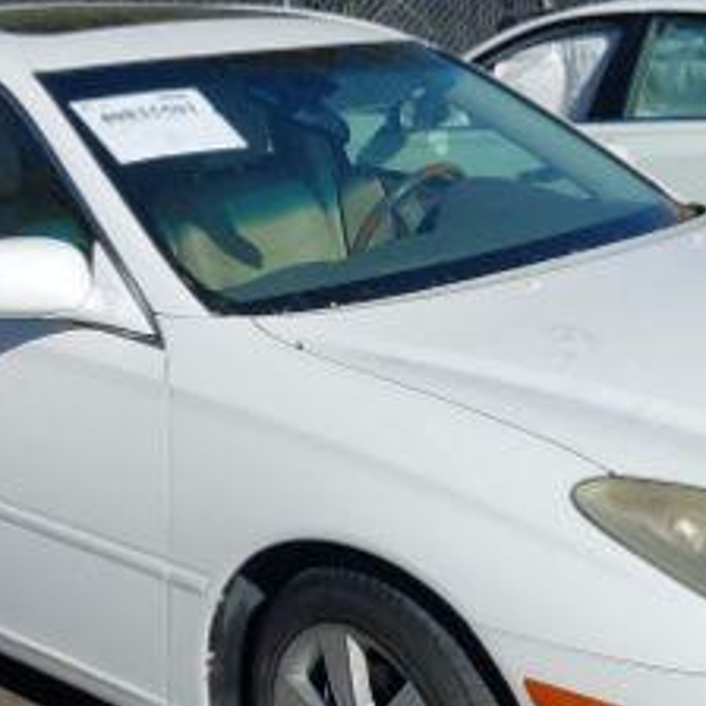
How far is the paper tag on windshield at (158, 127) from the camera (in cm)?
379.5
